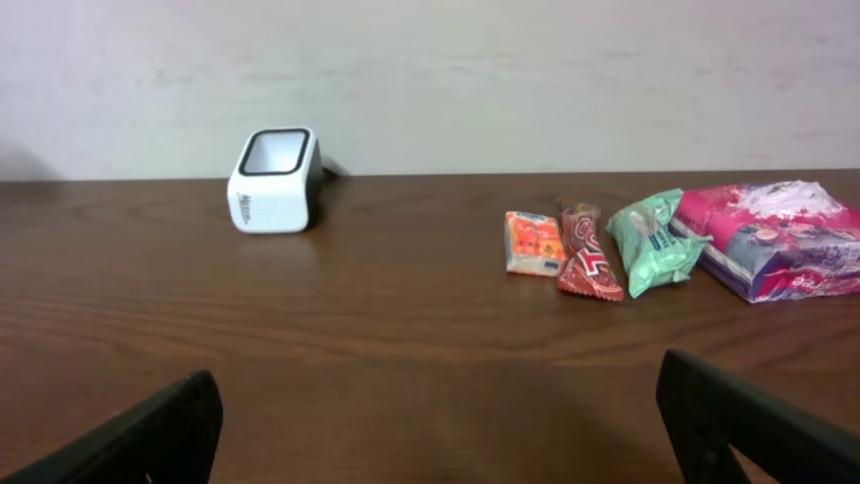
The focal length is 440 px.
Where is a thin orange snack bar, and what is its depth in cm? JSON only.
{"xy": [532, 237], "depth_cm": 40.6}
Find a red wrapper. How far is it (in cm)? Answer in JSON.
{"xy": [586, 277], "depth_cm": 36.3}
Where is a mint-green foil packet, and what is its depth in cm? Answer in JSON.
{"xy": [661, 254], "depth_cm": 36.3}
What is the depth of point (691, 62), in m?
0.503
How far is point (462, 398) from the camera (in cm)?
29.1
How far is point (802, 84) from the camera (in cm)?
50.6
